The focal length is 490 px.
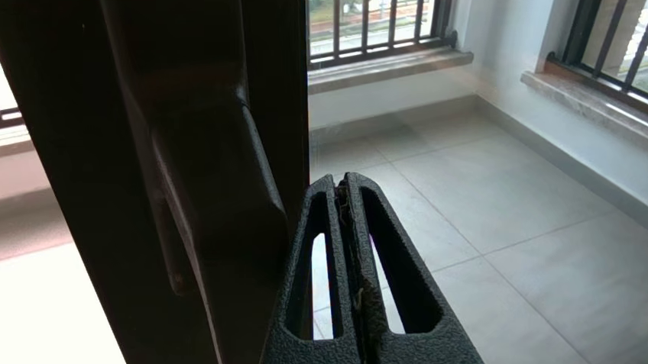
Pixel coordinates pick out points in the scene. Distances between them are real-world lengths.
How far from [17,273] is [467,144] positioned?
5.371 feet

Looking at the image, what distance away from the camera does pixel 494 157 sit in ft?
6.209

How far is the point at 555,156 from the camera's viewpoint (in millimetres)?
1828

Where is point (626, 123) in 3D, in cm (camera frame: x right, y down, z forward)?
(92.4, -18.0, 155.7)

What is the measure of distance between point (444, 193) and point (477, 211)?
151 mm

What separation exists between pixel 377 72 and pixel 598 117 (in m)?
0.794

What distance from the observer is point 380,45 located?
2039mm

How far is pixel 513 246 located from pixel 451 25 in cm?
101.4

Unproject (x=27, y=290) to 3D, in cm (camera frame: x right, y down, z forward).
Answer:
(-86.2, 31.4, 138.4)

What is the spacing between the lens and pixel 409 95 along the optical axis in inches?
82.14

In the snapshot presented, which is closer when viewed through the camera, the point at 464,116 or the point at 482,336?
the point at 482,336

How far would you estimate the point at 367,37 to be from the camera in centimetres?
199.2

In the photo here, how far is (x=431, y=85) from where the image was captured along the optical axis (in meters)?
2.112

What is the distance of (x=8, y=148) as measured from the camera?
61.04 inches

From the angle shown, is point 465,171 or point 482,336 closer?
point 482,336

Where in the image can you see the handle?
(216,179)

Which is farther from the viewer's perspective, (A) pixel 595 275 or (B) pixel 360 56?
(B) pixel 360 56

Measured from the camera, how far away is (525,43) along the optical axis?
186.4cm
